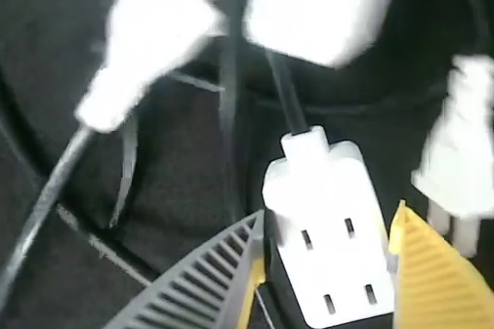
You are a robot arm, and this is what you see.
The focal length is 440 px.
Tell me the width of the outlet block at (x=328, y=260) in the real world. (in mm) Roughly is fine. 29mm
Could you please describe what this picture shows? A gripper with grey and yellow ribbed fingers is positioned around a white power outlet block, with white connectors and cables lying on a dark surface.
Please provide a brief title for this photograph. Gripper Above Electrical Cords
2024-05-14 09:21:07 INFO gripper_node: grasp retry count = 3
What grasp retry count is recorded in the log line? 3 retries
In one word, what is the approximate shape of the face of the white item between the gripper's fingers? Rectangular
